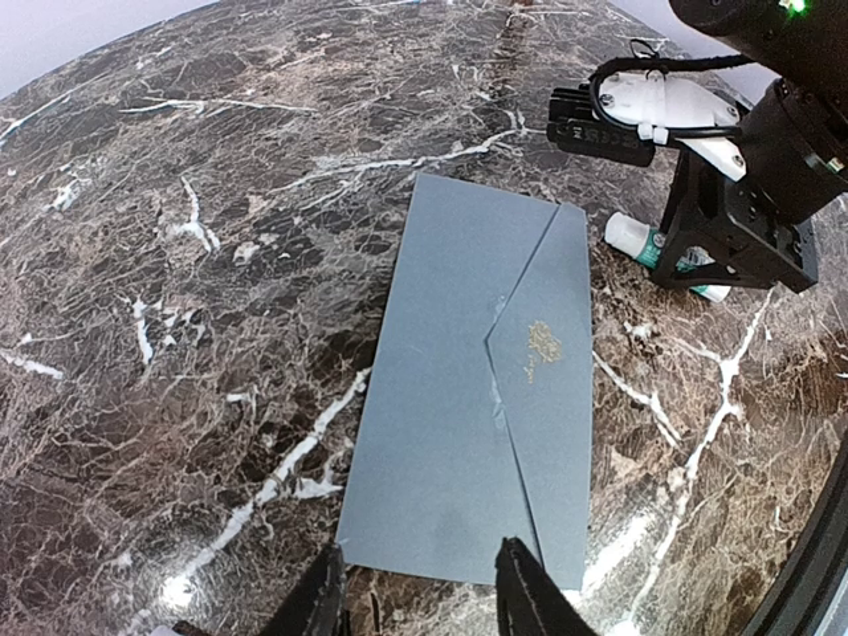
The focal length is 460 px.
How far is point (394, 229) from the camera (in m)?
0.25
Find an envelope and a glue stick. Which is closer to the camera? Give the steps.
Envelope: at (472, 453), depth ≈ 19.3 cm
Glue stick: at (631, 237), depth ≈ 24.8 cm
Compare the depths: 19.3 < 24.8
Closer: envelope
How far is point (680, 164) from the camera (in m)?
0.21
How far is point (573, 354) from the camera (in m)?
0.22
